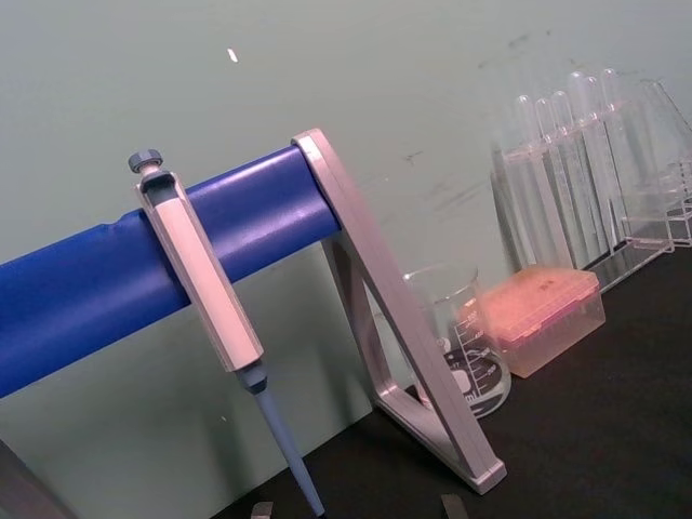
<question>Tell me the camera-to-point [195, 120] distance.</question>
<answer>43.1 cm.</answer>
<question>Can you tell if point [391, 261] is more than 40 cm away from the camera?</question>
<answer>No.</answer>
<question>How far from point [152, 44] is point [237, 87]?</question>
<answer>8.6 cm.</answer>
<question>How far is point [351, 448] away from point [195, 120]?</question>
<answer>38.6 cm.</answer>
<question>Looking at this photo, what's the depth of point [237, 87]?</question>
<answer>44.4 cm.</answer>
